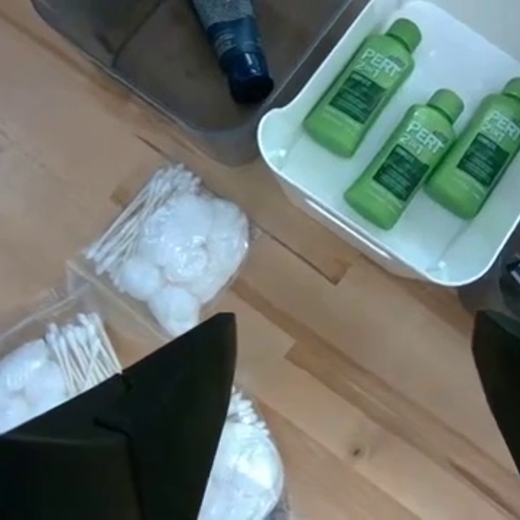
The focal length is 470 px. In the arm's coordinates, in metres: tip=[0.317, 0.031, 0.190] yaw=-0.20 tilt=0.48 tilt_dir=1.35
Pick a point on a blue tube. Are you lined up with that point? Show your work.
Blue tube: pixel (247, 77)
Going straight down, the gripper lands at: (334, 322)
Error right in the image: about -0.055 m
Error up in the image: about 0.151 m
Image right, in the arm's axes = (cos(yaw), sin(yaw)) = (cos(-0.20), sin(-0.20)) = (0.980, -0.199)
Image up, in the arm's axes = (-sin(yaw), cos(yaw)) = (0.199, 0.980)
Move = error right * image right + error up * image up = -0.055 * (0.980, -0.199) + 0.151 * (0.199, 0.980) = (-0.024, 0.159) m
Goal = tip + move = (0.317, 0.031) + (-0.024, 0.159) = (0.293, 0.190) m
Length of the move = sqrt((-0.024)^2 + 0.159^2) = 0.161 m
Lined up (within 0.02 m)? 0.161 >= 0.02, so no
